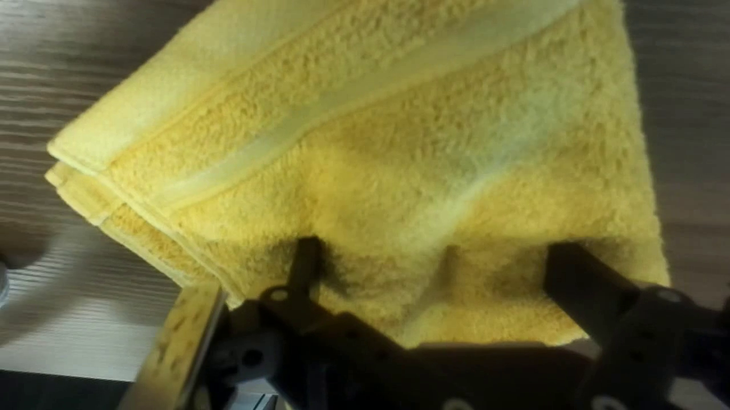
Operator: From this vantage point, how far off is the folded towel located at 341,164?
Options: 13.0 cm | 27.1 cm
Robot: 13.0 cm
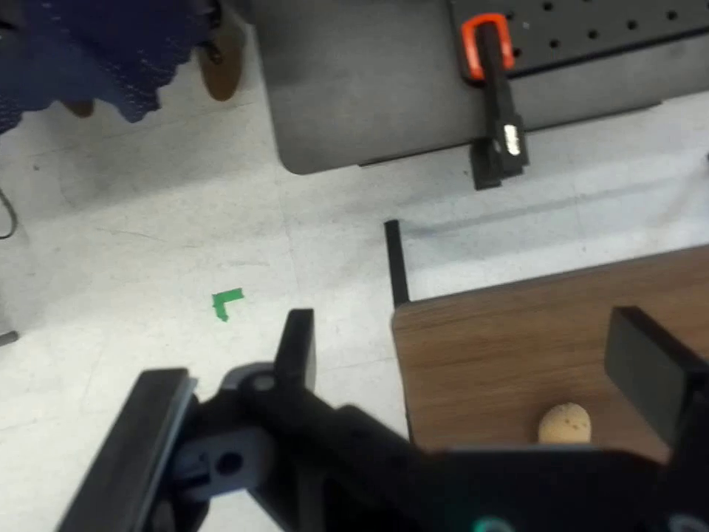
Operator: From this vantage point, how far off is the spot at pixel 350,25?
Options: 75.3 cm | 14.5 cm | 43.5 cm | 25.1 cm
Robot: 43.5 cm
